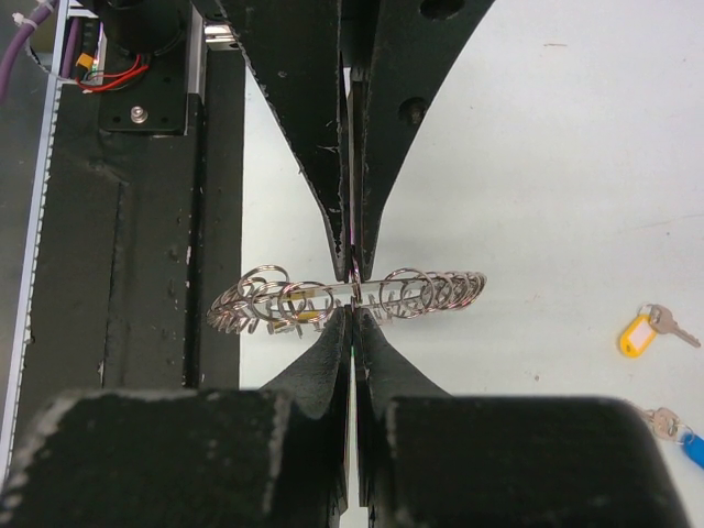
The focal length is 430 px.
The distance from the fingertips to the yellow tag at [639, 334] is 34 centimetres.
